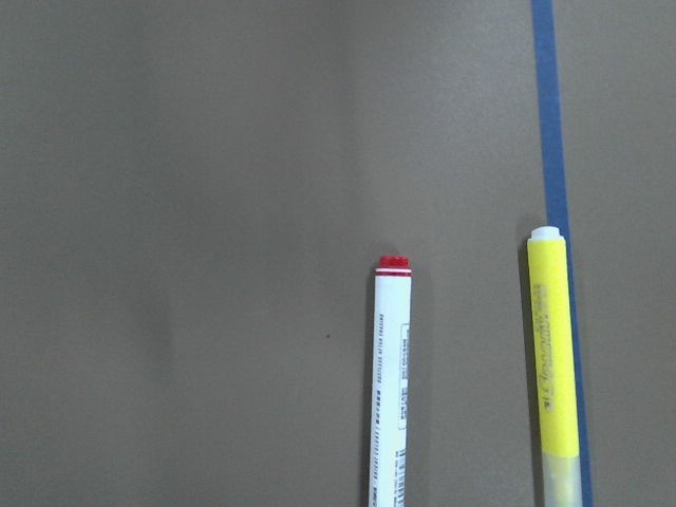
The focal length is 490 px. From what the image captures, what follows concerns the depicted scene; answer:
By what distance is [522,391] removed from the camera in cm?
21.6

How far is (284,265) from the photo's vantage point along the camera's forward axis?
221 millimetres

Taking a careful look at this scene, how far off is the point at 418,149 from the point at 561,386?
11.8 centimetres

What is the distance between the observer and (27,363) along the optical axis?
219 millimetres

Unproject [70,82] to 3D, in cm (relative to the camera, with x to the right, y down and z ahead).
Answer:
(-12.4, -8.0, 22.6)

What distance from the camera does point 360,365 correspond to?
219 mm

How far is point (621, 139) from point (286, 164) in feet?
0.500

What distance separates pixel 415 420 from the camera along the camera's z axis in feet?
0.707

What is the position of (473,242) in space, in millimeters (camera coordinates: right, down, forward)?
(61, -6, 220)

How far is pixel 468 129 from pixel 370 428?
14.1 centimetres

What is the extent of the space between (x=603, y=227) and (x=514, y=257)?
42 mm

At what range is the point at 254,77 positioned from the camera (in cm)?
22.6

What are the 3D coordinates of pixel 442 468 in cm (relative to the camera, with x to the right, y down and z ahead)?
(4.5, 9.3, 21.4)

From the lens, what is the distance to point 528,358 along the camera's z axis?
217 millimetres

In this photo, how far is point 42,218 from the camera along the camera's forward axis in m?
0.222

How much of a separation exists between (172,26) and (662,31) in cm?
22.7

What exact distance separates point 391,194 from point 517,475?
0.444 feet

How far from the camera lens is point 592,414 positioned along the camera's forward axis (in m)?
0.216
